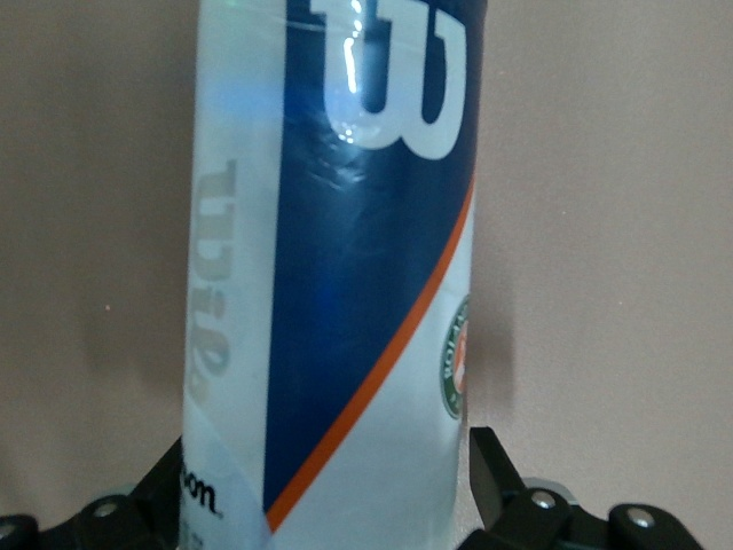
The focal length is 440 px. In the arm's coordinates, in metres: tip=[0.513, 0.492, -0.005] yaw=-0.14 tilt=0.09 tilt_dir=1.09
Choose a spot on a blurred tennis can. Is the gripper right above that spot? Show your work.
Blurred tennis can: at (344, 276)
Where the gripper would land: (340, 438)
Error right in the image ≈ 0.003 m
Error up in the image ≈ 0.062 m
Image right, in the arm's axes = (cos(yaw), sin(yaw)) = (cos(-0.14), sin(-0.14)) = (0.990, -0.140)
Image up, in the arm's axes = (-sin(yaw), cos(yaw)) = (0.140, 0.990)
Move = error right × image right + error up × image up = 0.003 × (0.990, -0.140) + 0.062 × (0.140, 0.990) = (0.012, 0.061) m
Target = tip + move = (0.513, 0.492) + (0.012, 0.061) = (0.525, 0.553) m
Length of the move = √(0.012² + 0.061²) = 0.062 m
Lined up (within 0.02 m)? 0.062 ≥ 0.02, so no
